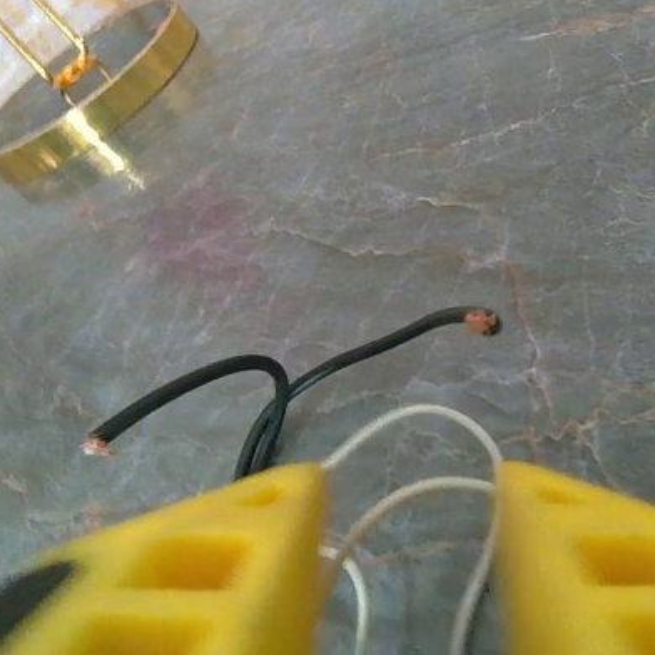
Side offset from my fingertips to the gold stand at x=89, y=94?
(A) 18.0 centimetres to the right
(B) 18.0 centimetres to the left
(B)

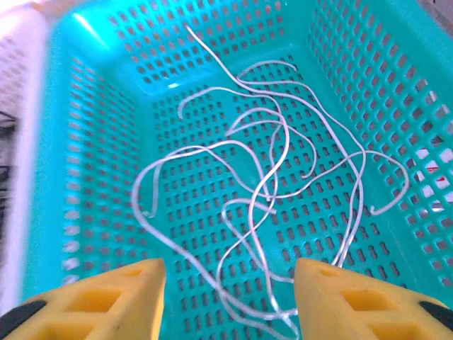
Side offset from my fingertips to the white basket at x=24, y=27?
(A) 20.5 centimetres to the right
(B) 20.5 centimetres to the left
(B)

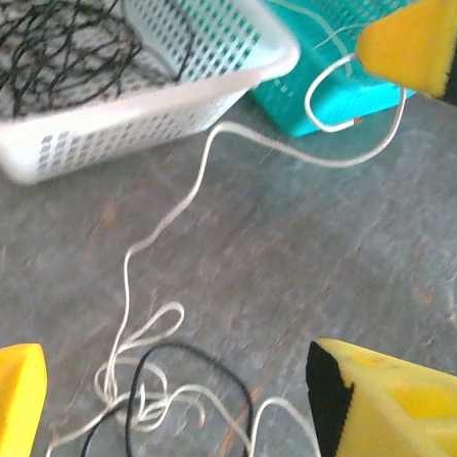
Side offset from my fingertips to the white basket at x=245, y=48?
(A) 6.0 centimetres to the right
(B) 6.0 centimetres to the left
(A)

